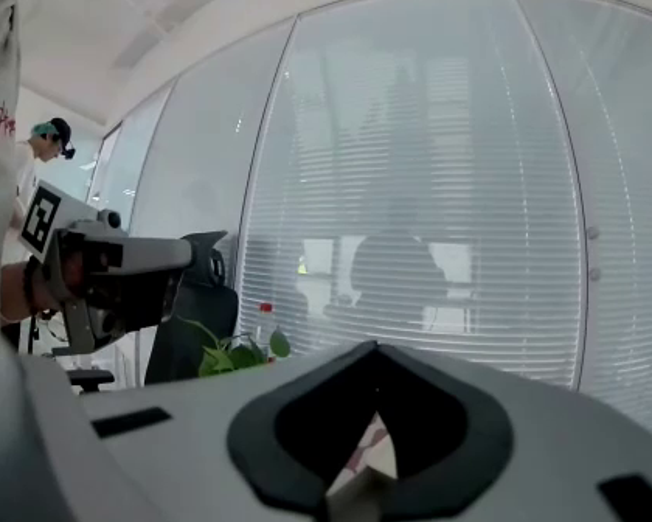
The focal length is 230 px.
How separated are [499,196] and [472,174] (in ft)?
0.315

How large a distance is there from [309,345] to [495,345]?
53.3cm

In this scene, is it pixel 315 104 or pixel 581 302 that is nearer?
pixel 581 302

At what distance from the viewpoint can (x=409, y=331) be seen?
23.32 inches

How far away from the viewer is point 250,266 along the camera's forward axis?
2.808 feet

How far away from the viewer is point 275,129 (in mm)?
854

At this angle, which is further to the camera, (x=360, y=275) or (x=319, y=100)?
(x=319, y=100)

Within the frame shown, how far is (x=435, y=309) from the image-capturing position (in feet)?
1.852

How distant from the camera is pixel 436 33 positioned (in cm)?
56.5

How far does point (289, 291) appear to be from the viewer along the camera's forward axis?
2.537ft

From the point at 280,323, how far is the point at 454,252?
58.2 cm

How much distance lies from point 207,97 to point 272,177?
2.754 feet

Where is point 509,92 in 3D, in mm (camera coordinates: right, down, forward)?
(536, -514, 457)

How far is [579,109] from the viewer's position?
34.3 centimetres

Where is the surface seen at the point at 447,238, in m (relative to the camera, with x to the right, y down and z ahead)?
(0.318, -0.056, 0.557)

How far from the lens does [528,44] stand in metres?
0.401

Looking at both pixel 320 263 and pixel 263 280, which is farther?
pixel 263 280

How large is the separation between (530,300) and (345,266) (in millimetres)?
517

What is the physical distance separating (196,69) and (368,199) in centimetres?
167.4

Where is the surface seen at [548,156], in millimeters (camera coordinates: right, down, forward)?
(594, -280, 413)

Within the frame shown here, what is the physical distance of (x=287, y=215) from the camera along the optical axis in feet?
2.601
